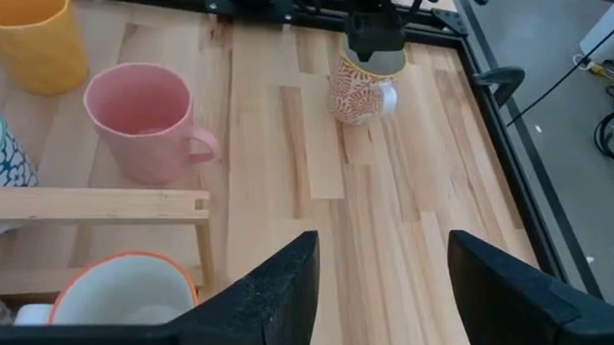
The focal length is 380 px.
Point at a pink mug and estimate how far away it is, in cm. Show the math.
Position in the image: (137, 94)
Endpoints: (118, 65), (179, 176)
Apparent size = √((179 − 118)² + (176 − 65)²) = 127 px
Actual size ≈ 11.9 cm
Distance from the camera = focal length × actual size ÷ apparent size = 380 × 11.9 ÷ 127 = 35.6 cm
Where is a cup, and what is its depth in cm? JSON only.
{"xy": [361, 81], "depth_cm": 45.0}
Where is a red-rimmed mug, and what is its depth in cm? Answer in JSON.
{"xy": [132, 290], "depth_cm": 28.2}
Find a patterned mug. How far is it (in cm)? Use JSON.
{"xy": [7, 170], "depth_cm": 29.2}
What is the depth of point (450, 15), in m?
0.704
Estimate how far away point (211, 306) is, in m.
0.063
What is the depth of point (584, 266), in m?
1.618
